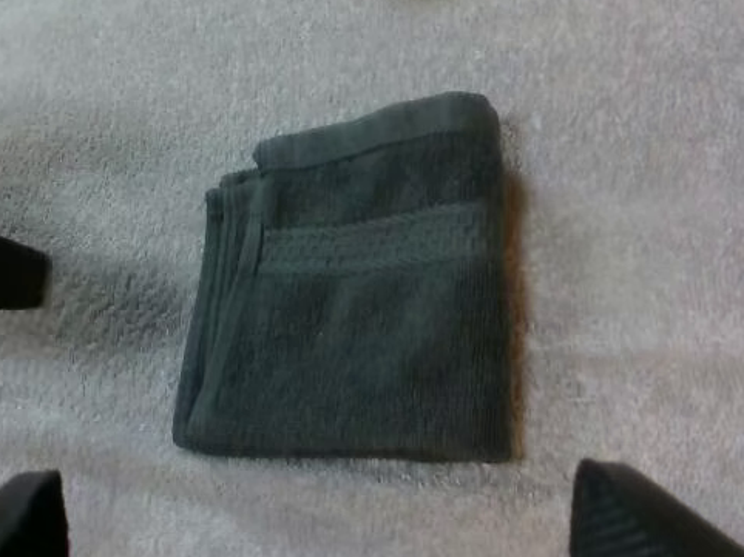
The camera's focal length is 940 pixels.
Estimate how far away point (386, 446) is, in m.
0.337
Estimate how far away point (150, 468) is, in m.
0.402
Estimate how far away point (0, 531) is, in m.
0.093
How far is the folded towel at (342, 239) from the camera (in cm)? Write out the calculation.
Actual size ~ 13.5 cm
Edges: (342, 122), (342, 457)
Size in the image = 457 - 122 = 335 px
Distance = focal length * actual size / size in the image = 940 * 13.5 / 335 = 37.9 cm
